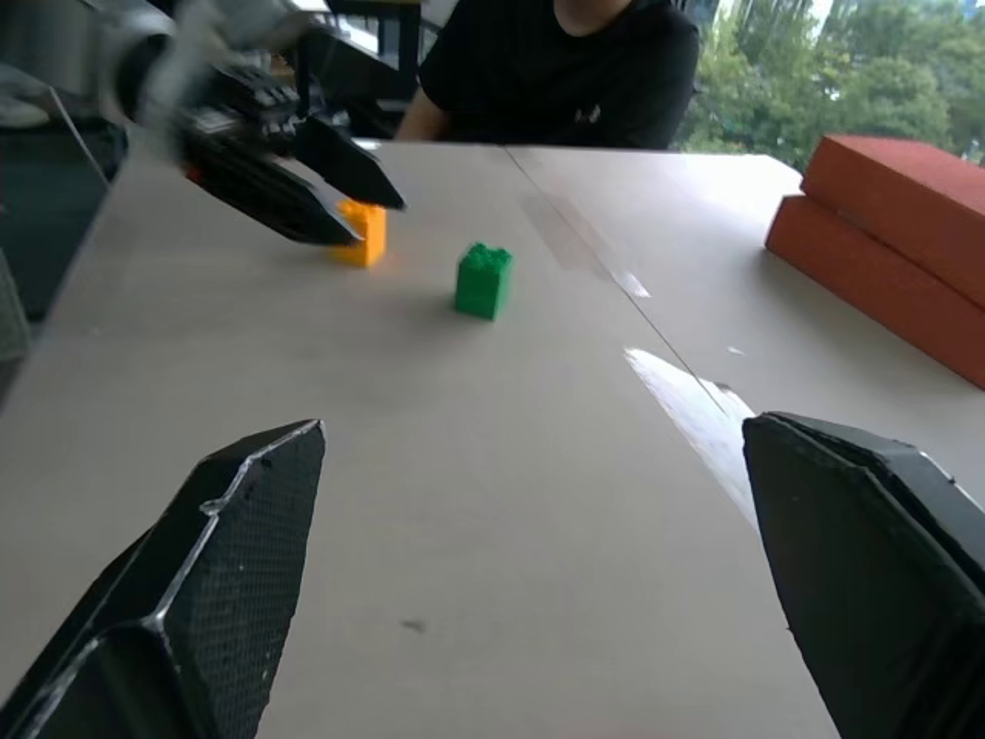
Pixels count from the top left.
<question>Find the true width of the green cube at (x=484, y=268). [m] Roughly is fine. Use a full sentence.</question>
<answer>To fit around the green cube at (x=484, y=268), the fingers should spread 0.03 metres.</answer>
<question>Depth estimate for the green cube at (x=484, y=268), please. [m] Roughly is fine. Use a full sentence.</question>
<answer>In camera coordinates, the green cube at (x=484, y=268) has a depth of 0.39 metres.</answer>
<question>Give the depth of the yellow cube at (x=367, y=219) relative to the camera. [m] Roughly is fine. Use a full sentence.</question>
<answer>From where the picture was taken, the yellow cube at (x=367, y=219) is about 0.43 metres away.</answer>
